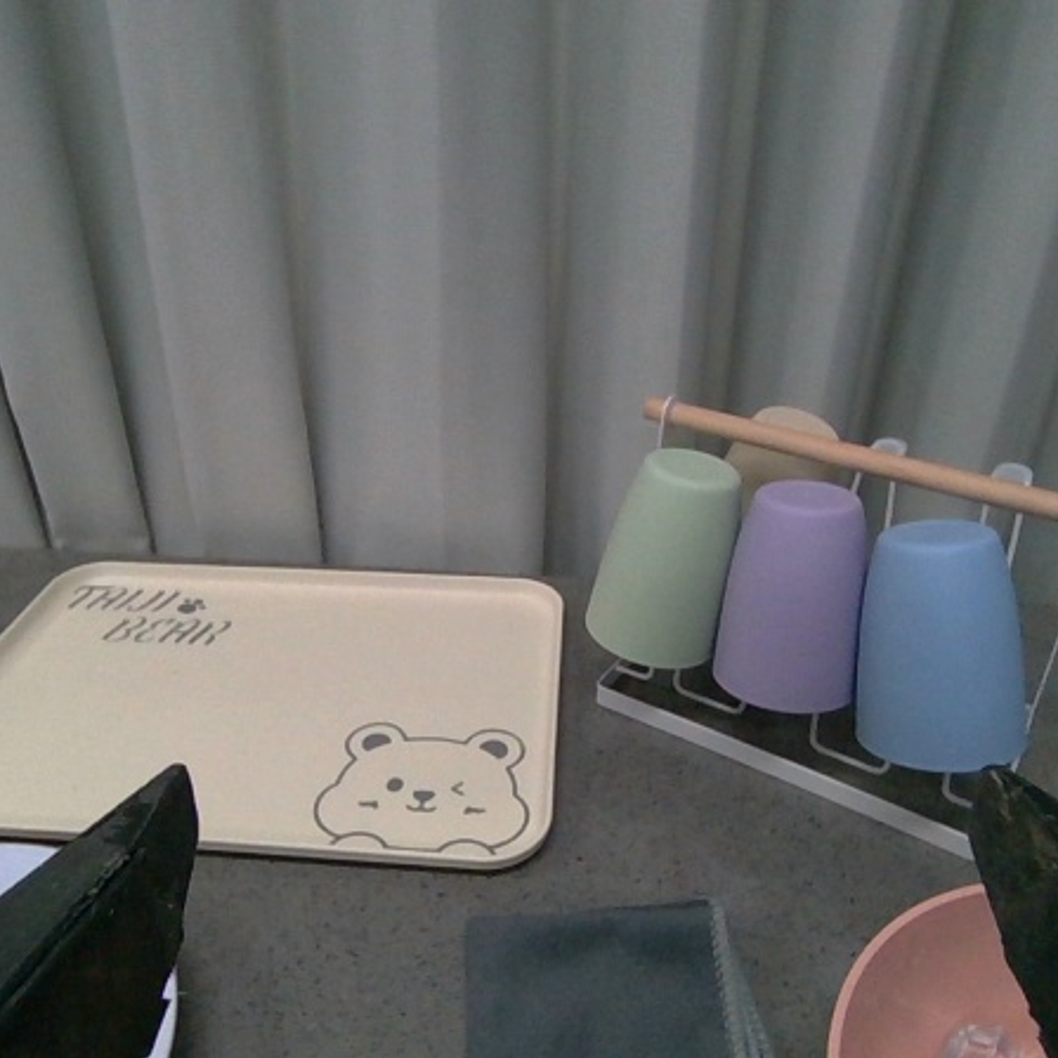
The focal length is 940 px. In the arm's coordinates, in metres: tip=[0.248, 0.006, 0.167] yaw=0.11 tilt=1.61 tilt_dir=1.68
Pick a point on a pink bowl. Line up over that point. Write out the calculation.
Pink bowl: pixel (893, 981)
Where the gripper would land: below the image
Error right in the image: about 0.129 m
Error up in the image: about 0.149 m
Image right, in the arm's axes = (cos(yaw), sin(yaw)) = (cos(0.11), sin(0.11)) = (0.994, 0.110)
Image up, in the arm's axes = (-sin(yaw), cos(yaw)) = (-0.110, 0.994)
Move = error right * image right + error up * image up = 0.129 * (0.994, 0.110) + 0.149 * (-0.110, 0.994) = (0.112, 0.162) m
Goal = tip + move = (0.248, 0.006) + (0.112, 0.162) = (0.360, 0.168) m
Distance to move = sqrt(0.112^2 + 0.162^2) = 0.197 m
Already lined up (within 0.02 m)? 0.197 >= 0.02, so no
